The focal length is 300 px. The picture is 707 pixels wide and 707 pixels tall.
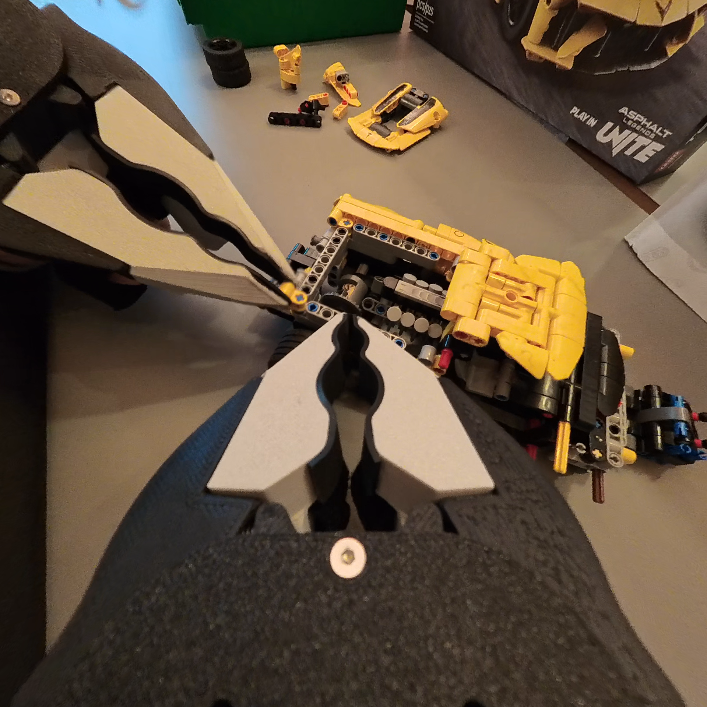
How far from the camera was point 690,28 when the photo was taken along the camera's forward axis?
0.222 meters

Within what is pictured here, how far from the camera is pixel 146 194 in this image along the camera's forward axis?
0.466 ft

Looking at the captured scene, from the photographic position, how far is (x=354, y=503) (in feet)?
0.522

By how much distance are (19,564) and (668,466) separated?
0.337 meters

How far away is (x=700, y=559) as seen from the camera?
0.154 m

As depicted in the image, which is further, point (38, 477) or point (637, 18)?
point (637, 18)

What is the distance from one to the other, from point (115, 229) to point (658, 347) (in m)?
0.325

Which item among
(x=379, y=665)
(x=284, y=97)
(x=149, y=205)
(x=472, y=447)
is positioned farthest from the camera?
(x=284, y=97)

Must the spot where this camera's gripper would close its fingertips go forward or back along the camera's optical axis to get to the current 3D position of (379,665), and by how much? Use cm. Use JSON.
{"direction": "back", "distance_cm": 11.3}

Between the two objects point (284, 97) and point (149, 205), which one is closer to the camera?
point (149, 205)

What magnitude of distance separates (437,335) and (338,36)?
48.9cm

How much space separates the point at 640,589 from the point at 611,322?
16.4 centimetres

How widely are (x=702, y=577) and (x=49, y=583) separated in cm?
32.0

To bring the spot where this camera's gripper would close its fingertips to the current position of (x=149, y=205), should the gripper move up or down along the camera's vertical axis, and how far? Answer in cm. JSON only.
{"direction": "up", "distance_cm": 5.9}

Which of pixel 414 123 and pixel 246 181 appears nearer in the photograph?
pixel 246 181

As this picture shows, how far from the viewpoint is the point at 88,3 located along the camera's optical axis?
0.418 m

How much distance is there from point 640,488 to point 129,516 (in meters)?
0.238

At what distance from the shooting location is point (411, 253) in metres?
0.175

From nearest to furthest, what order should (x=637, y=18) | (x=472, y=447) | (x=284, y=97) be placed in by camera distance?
(x=472, y=447), (x=637, y=18), (x=284, y=97)

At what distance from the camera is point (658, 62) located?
0.795ft

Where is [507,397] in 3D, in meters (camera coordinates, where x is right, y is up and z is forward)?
(0.070, -0.020, 0.135)

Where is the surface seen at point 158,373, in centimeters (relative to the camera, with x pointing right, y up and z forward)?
(-12.2, -1.3, 18.6)

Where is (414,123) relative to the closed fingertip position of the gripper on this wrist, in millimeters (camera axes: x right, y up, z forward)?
(62, 215, 145)

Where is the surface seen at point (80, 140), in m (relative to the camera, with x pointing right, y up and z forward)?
(-0.113, 0.088, 0.123)

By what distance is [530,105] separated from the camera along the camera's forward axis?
33.2 centimetres

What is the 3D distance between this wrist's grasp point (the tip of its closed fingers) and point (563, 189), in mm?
279

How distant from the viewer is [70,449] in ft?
0.541
